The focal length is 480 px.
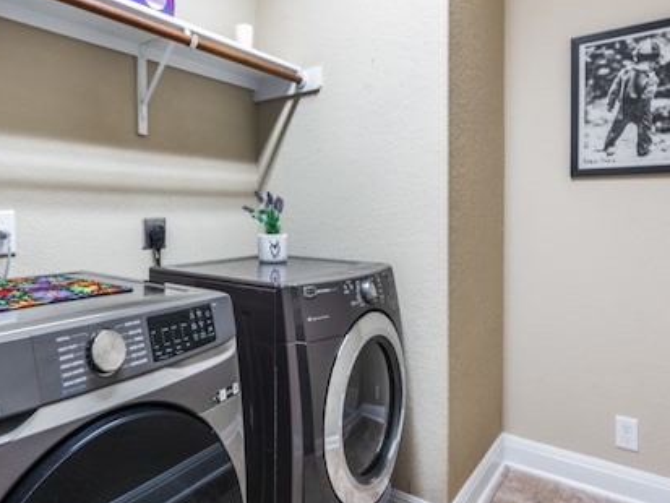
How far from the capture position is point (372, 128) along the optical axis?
176cm

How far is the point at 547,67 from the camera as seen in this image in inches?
82.8

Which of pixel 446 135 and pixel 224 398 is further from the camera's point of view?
pixel 446 135

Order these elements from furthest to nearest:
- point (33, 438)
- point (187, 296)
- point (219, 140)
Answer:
point (219, 140) → point (187, 296) → point (33, 438)

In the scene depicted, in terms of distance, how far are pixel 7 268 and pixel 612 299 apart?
213 cm

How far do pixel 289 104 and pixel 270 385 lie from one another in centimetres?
122

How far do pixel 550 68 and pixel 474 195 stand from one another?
71cm

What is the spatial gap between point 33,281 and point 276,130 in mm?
1238

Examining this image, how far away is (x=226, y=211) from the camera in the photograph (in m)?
1.94

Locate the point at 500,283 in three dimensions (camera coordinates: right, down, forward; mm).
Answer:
(685, 132, 2166)

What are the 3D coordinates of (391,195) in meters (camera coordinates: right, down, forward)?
(0.19, -0.20, 1.72)

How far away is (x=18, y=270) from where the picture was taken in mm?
1239

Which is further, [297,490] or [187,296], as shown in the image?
[297,490]

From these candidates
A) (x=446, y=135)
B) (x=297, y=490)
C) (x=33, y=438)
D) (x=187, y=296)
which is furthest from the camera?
(x=446, y=135)

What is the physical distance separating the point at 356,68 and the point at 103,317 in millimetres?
1407

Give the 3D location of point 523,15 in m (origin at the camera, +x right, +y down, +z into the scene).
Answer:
(0.77, -1.00, 2.13)

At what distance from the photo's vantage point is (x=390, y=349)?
153 centimetres

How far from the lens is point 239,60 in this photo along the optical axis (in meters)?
1.59

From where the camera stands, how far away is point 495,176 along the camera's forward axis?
6.78 feet

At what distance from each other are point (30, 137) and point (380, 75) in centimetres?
117

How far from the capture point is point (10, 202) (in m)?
1.22

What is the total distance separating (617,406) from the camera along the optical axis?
205cm

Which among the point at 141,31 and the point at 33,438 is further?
the point at 141,31
